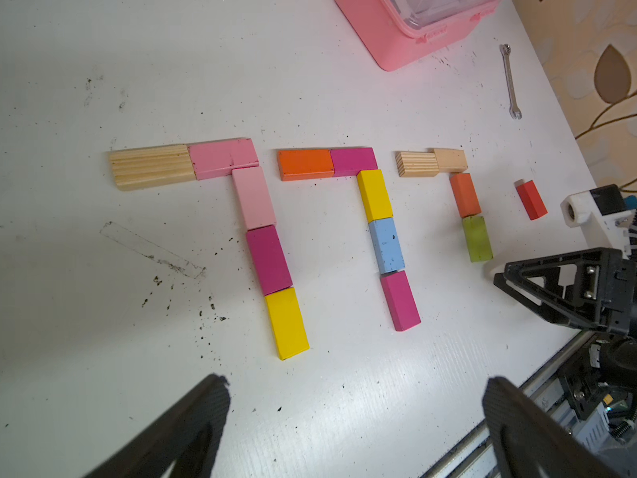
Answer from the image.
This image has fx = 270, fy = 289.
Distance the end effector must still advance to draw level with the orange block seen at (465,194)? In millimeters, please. ~314mm
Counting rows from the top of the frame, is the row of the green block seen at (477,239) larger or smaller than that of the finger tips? smaller
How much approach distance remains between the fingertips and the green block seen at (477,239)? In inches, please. ~11.1in
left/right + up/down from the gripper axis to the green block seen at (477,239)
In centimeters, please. right 17.4cm, down 8.9cm
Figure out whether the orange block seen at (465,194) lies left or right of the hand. right
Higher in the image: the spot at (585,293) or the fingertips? the spot at (585,293)
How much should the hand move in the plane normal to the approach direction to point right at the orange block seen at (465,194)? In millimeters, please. right 159mm, down 36mm
